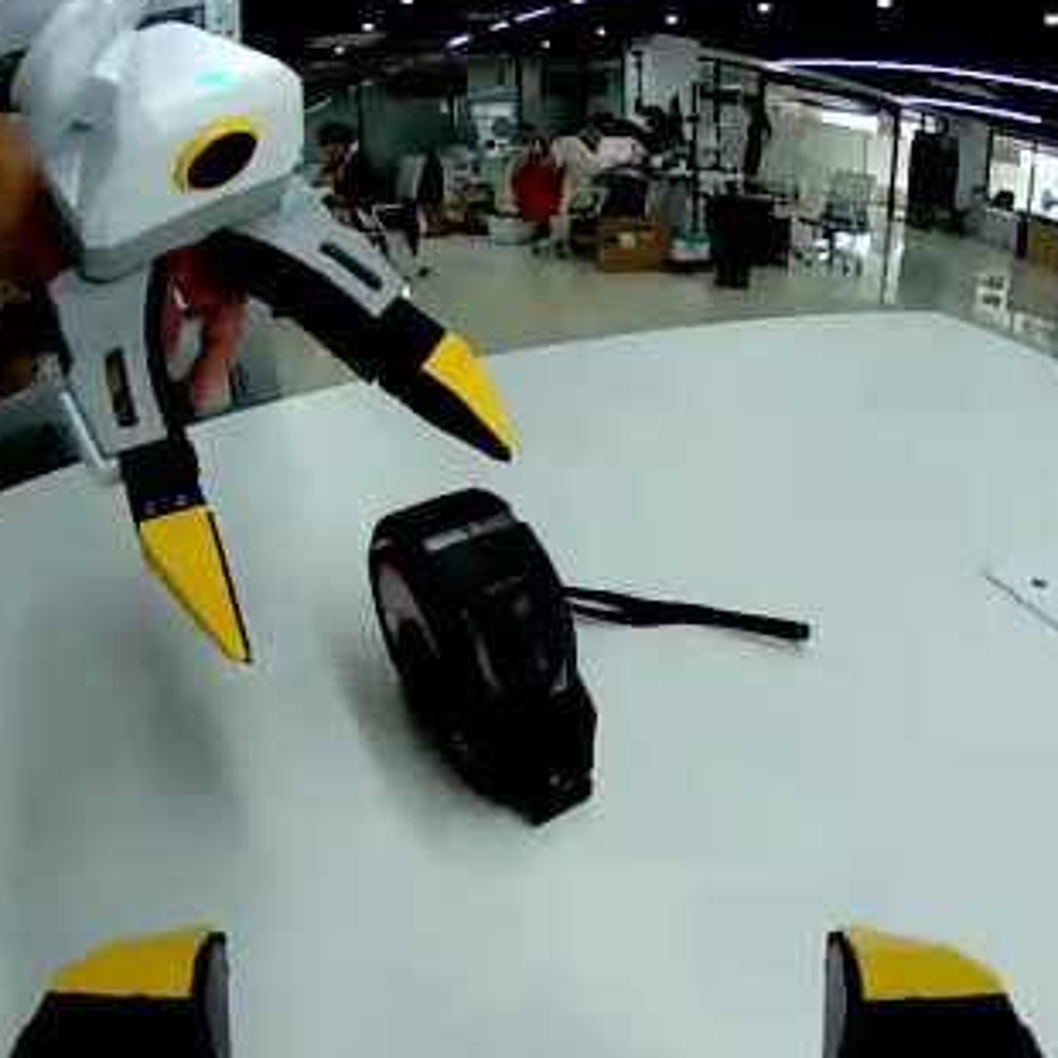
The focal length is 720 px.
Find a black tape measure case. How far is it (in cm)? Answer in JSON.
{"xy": [465, 585], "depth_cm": 20.8}
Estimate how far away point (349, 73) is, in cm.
492.1
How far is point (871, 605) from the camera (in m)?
0.32
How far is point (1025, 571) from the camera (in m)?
0.34
